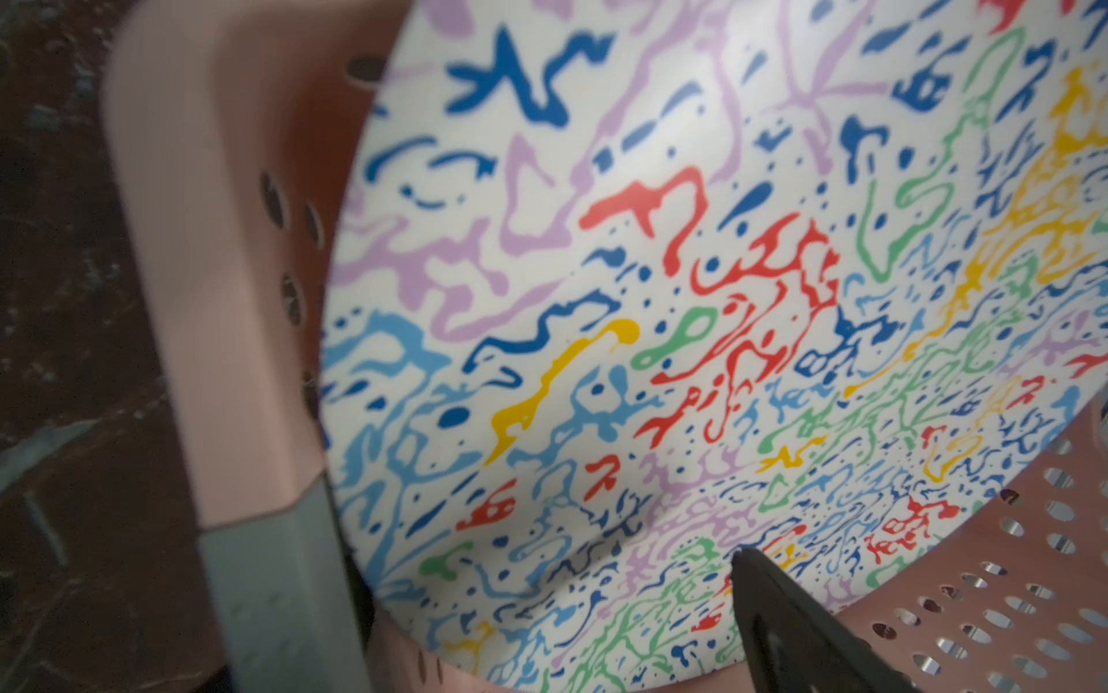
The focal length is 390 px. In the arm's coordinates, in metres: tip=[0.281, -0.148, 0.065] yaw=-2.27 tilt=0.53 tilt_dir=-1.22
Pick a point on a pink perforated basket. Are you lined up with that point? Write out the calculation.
Pink perforated basket: pixel (975, 629)
Spot straight below the gripper: (553, 564)
Offset right in the picture ~ 0.185 m
Offset up in the picture ~ -0.061 m
Picture right, in the arm's axes = (cos(yaw), sin(yaw)) = (cos(-2.27), sin(-2.27)) = (-0.644, -0.765)
Picture up, in the arm's axes = (-sin(yaw), cos(yaw)) = (0.765, -0.644)
Move = offset right * picture right + offset up * picture up = 0.185 * (-0.644, -0.765) + (-0.061) * (0.765, -0.644) = (-0.166, -0.102) m
Goal = tip + move = (0.281, -0.148) + (-0.166, -0.102) = (0.115, -0.250) m
Distance to move = sqrt((-0.166)**2 + (-0.102)**2) = 0.195 m
Lined up (within 0.02 m)? 0.195 >= 0.02, so no
